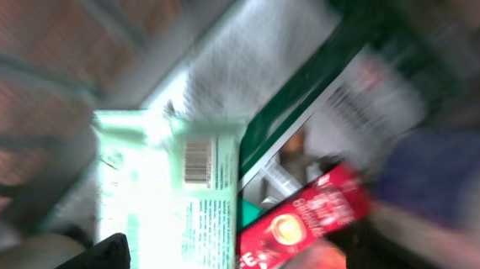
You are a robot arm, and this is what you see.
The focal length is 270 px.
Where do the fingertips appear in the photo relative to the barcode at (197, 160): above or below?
below

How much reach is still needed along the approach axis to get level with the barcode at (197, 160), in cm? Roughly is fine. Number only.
7

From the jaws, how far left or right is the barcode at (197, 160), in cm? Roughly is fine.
left by 2

